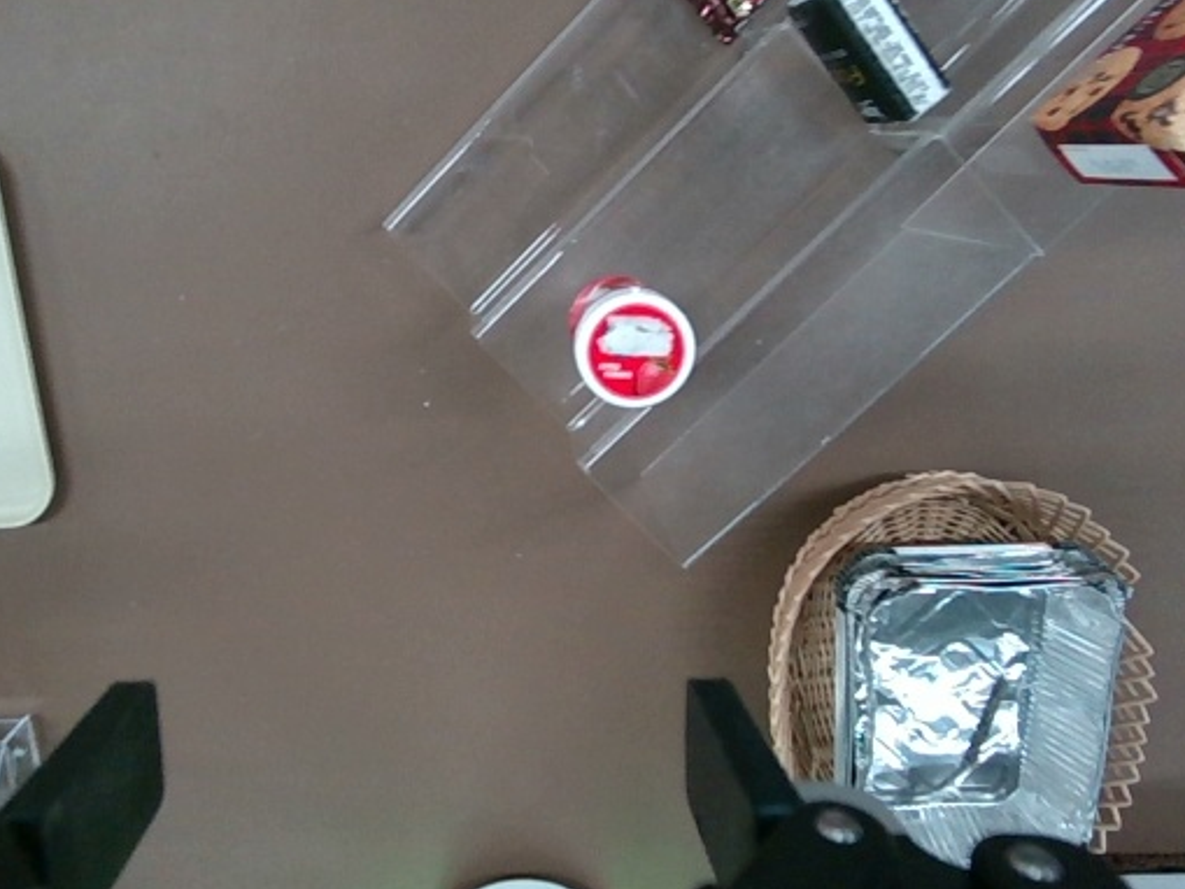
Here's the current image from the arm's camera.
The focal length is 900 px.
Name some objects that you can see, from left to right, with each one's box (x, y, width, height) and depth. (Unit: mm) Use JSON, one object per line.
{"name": "red and white cup", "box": [568, 277, 128, 133], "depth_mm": 411}
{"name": "wicker basket", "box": [768, 472, 389, 380], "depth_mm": 563}

